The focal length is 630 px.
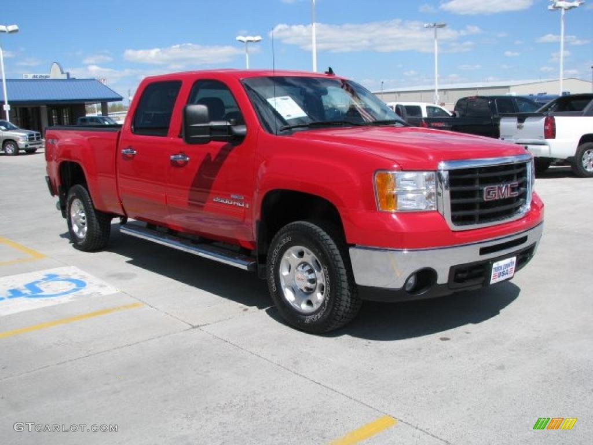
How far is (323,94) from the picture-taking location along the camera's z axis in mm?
5805

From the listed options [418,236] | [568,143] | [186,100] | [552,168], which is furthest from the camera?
[552,168]

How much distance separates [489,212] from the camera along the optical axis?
4621 mm

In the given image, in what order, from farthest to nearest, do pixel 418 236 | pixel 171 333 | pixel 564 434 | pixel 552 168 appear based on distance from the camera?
pixel 552 168, pixel 171 333, pixel 418 236, pixel 564 434

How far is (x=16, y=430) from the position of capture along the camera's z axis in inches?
140

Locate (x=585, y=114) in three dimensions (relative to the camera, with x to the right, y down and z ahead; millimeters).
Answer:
(6330, -2363, 13719)

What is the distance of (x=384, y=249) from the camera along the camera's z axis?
14.0 feet

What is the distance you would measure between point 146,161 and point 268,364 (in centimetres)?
289

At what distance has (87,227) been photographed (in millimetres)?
7828

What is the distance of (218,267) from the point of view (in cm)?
714

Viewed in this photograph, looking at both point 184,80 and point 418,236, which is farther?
point 184,80

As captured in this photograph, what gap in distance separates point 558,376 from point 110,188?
16.6ft

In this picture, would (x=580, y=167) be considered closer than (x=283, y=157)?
No

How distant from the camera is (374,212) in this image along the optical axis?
429 centimetres

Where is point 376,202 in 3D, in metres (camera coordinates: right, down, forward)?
(0.55, -0.14, 4.29)

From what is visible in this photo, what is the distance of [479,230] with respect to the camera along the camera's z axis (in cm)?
454

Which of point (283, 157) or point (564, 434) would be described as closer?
point (564, 434)

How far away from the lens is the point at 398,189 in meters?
4.26

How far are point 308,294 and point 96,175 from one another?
141 inches

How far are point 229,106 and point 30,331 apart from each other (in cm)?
254

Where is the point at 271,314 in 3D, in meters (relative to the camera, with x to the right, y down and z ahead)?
(-0.21, 0.80, 5.44)

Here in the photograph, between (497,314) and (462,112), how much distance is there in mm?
14560

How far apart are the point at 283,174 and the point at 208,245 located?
1.58m
